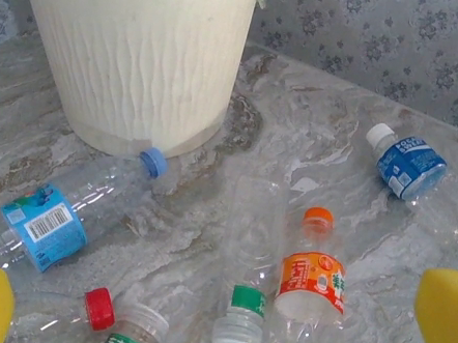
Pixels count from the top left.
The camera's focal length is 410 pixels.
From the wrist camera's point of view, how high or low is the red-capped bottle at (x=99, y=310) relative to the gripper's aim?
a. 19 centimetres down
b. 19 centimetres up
a
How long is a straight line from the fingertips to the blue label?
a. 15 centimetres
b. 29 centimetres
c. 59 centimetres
b
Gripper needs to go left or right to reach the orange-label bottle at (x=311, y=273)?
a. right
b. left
a
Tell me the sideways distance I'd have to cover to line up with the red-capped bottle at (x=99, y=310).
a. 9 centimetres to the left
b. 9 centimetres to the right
a
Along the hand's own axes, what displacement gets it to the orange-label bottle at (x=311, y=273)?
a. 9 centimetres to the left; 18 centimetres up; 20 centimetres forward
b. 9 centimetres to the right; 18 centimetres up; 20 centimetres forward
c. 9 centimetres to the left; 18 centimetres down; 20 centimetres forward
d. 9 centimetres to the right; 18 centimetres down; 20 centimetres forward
d
